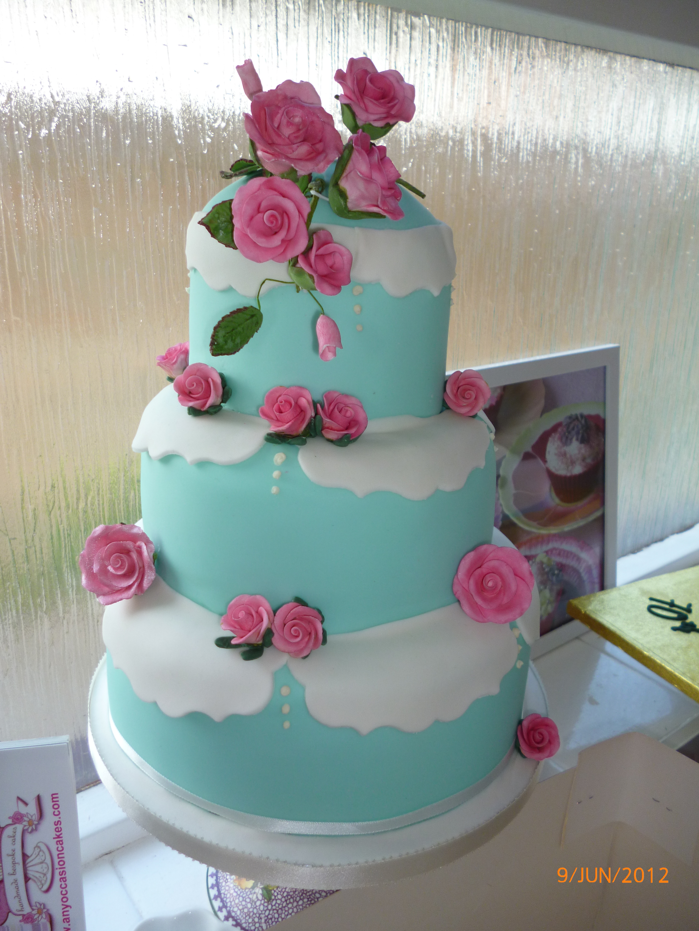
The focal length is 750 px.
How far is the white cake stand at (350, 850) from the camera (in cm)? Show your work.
Opposite edges: (90, 699), (528, 798)
Real span ≈ 31.2 cm
Span in the image = √((528 − 90)² + (798 − 699)²) = 449 px
Depth = focal length × real span / span in the image = 750 × 31.2 / 449 = 52.1 cm
